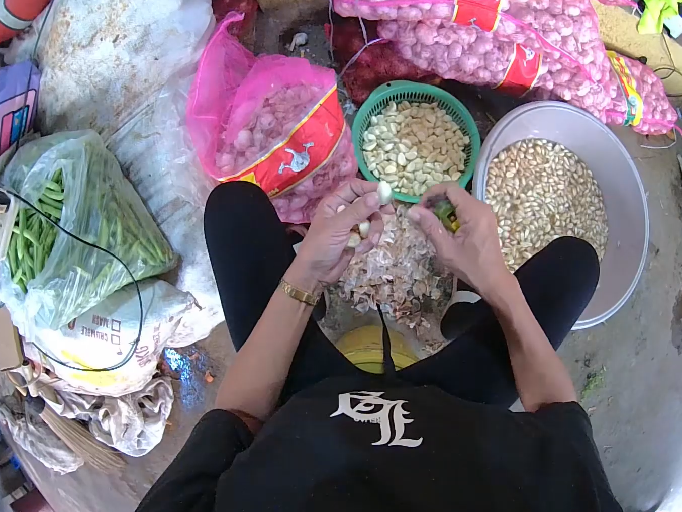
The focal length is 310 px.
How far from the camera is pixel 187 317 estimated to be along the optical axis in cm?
63.2

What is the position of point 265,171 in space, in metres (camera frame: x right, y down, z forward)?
(-0.143, -0.157, 0.556)

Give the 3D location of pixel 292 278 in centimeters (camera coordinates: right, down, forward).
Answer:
(-5.5, 2.6, 34.9)

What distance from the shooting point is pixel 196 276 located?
590mm

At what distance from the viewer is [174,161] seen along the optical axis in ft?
1.51

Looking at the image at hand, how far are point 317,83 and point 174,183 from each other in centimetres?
32.3

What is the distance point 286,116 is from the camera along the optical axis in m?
0.57

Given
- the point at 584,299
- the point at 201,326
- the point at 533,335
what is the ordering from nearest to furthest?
1. the point at 533,335
2. the point at 584,299
3. the point at 201,326

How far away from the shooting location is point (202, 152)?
0.53 m

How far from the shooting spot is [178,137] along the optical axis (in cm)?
45.8

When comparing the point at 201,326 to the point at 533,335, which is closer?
the point at 533,335

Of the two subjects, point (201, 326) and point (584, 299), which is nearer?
point (584, 299)

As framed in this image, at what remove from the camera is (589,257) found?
0.35 meters

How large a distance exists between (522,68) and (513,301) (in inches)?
25.58

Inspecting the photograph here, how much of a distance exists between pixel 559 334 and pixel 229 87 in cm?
72.8

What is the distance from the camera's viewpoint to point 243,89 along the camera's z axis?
0.54 metres

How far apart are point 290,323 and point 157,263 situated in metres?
0.31

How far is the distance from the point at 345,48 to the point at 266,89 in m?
0.32

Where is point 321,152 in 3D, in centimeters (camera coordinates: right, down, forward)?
(-3.8, -19.3, 55.7)

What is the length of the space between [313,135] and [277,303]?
33.3 cm

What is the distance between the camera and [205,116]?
511 millimetres

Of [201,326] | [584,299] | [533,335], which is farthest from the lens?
[201,326]
